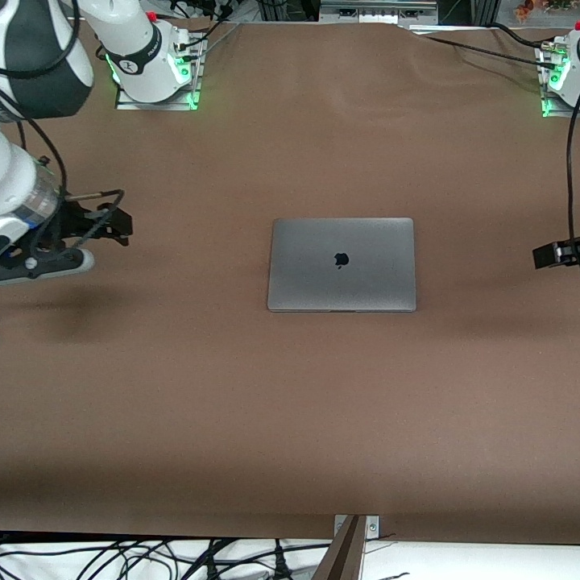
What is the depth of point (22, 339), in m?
1.073
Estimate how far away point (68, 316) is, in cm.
109.0
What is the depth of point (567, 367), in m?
1.052
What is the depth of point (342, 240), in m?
1.126
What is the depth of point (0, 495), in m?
0.980
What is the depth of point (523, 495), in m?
0.980
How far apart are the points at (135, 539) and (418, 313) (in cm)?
67.9
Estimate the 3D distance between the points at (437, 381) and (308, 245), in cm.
39.2
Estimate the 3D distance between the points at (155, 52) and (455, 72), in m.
0.694
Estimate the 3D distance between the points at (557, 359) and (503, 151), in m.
0.492
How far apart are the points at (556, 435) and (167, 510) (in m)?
0.744
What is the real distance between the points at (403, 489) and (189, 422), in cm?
43.0
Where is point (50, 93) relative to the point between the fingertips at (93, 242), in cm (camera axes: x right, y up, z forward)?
9.8, 12.2, -26.9
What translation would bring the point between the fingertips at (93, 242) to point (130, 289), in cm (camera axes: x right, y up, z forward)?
-9.0, -6.9, 32.8
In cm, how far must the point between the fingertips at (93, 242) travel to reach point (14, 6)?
35.0
